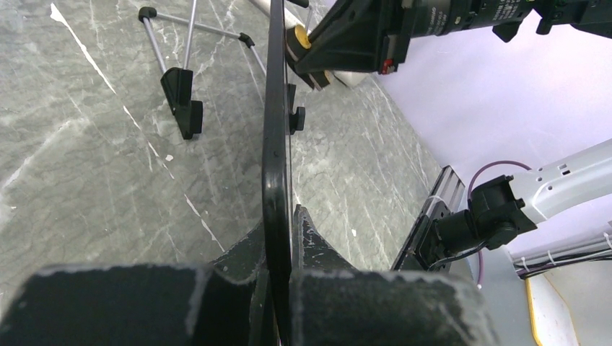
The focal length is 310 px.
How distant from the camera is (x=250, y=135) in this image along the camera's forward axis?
0.371m

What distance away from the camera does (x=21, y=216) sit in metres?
0.198

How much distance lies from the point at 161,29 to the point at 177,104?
4.61 inches

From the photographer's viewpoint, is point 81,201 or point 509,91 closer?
point 81,201

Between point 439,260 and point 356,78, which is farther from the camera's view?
point 356,78

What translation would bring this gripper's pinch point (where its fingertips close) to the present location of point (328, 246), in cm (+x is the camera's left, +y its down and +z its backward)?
(-1.3, 0.4, 5.5)

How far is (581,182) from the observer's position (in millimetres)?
393

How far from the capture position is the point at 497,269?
67.2cm

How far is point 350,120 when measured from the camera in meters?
0.555

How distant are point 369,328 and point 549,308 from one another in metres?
0.982

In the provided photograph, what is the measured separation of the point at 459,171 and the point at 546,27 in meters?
0.558

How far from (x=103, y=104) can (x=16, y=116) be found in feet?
0.196

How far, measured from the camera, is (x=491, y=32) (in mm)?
639

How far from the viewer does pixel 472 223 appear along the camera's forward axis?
496 mm

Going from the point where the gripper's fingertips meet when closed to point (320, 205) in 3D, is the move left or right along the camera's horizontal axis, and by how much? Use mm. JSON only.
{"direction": "right", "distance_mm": 26}

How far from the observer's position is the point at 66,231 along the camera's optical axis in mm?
210

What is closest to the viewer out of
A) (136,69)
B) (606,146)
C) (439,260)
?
(136,69)

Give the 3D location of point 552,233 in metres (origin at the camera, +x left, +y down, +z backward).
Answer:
(-0.571, 0.135, -0.710)

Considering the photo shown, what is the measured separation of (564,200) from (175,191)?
0.477 m

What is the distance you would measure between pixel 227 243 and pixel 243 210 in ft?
0.134

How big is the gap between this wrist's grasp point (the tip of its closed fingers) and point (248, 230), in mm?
169

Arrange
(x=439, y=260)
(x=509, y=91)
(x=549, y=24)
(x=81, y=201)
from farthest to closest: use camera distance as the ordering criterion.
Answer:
(x=509, y=91) > (x=439, y=260) > (x=549, y=24) > (x=81, y=201)

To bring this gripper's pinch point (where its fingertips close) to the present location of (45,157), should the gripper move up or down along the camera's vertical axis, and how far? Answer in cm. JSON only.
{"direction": "up", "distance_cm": 3.0}

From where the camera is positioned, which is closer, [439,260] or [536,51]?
[439,260]

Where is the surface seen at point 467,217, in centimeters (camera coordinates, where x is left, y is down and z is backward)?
(-26.4, 6.9, -50.4)

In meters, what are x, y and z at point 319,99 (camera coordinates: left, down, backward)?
(-0.023, -0.124, -0.516)

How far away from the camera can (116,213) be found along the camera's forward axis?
0.775 feet
